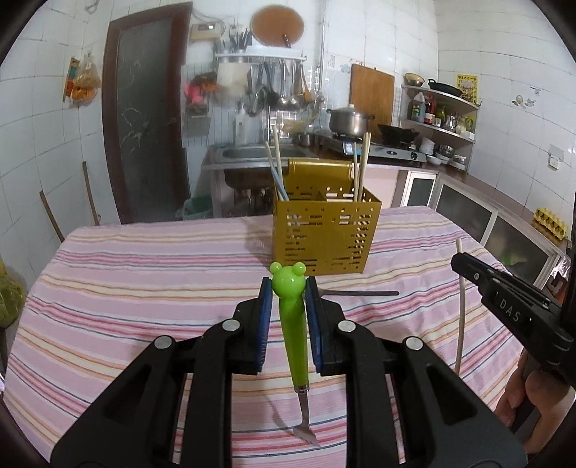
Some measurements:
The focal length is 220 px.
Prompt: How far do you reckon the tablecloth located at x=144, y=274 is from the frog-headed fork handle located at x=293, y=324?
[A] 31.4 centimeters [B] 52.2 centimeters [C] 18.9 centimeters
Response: A

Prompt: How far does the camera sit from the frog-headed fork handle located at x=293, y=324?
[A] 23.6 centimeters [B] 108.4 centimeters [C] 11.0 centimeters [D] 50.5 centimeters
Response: C

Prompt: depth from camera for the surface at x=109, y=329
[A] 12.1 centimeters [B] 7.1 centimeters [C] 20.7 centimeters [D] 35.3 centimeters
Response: C

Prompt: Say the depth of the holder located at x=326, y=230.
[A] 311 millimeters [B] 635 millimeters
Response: A

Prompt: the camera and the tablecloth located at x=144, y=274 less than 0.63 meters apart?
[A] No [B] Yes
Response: B

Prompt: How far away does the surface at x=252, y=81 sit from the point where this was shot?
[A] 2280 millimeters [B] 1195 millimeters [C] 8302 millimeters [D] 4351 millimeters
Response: B

